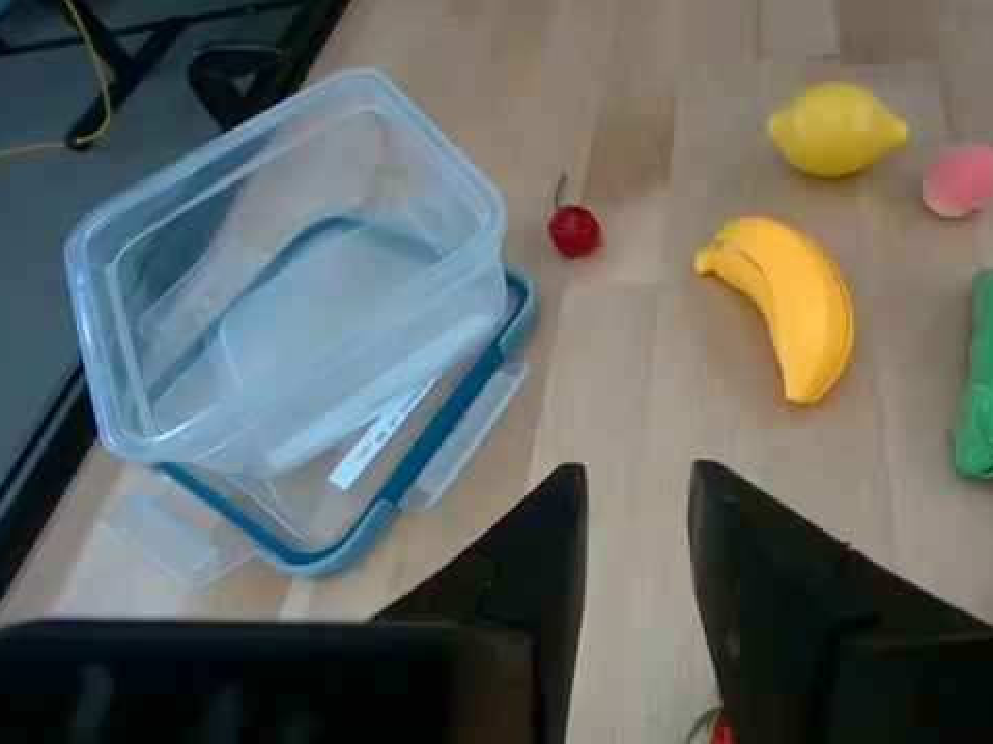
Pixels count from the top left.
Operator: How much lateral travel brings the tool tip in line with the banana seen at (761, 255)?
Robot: For the banana seen at (761, 255): 65 millimeters right.
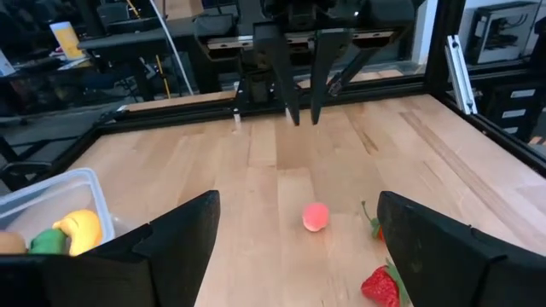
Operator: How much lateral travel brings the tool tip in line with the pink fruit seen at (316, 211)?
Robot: For the pink fruit seen at (316, 211): 34 millimeters right.
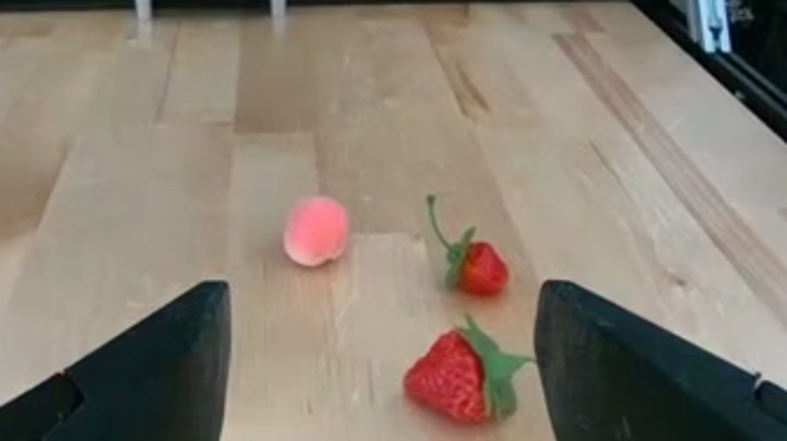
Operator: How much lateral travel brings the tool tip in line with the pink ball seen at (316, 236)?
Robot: For the pink ball seen at (316, 236): 13 millimeters left.
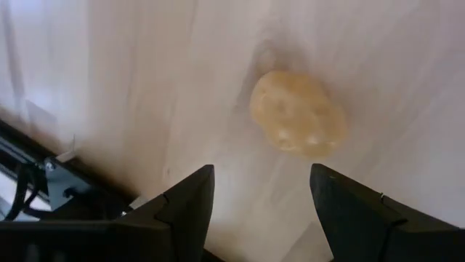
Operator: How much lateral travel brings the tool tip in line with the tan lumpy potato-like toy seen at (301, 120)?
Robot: For the tan lumpy potato-like toy seen at (301, 120): 25 millimeters right.
